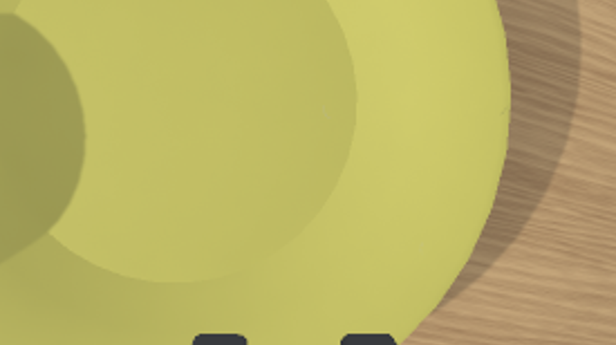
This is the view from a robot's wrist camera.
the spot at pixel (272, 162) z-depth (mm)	220
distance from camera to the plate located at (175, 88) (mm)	211
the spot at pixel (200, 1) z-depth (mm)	207
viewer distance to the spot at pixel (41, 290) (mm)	213
